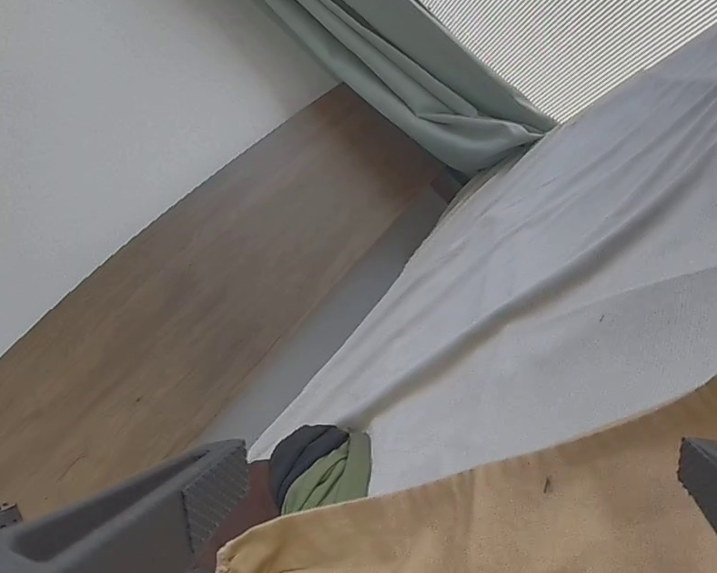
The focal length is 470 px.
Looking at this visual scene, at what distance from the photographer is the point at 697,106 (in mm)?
438

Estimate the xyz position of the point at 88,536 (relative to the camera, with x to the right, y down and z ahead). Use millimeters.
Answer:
(-39, 36, 62)

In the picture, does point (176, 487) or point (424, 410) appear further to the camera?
point (424, 410)

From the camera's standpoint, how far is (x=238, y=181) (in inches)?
44.22

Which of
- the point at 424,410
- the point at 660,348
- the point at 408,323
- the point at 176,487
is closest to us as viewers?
the point at 176,487

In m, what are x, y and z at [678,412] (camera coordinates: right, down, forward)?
(0.152, 0.068, 0.197)

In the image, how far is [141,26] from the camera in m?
1.16

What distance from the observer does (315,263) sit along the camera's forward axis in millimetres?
1136

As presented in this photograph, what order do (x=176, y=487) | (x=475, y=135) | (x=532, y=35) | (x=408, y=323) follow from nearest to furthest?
(x=176, y=487)
(x=408, y=323)
(x=532, y=35)
(x=475, y=135)

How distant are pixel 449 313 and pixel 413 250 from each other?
647 mm

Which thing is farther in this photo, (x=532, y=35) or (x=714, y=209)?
(x=532, y=35)

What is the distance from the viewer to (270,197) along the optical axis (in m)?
1.14

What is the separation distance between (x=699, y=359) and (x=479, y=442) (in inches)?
7.26

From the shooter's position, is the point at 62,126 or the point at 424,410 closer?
the point at 424,410

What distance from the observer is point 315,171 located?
1192 mm

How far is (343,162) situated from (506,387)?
95.0 cm

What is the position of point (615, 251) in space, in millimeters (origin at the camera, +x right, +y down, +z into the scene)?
(231, -27, 385)

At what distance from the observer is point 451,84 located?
1.09m

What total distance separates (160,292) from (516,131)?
0.88m

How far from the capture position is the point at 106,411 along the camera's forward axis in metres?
0.91

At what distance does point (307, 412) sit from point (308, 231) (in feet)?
1.58

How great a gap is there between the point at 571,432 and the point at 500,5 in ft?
3.28

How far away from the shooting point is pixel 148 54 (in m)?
1.16
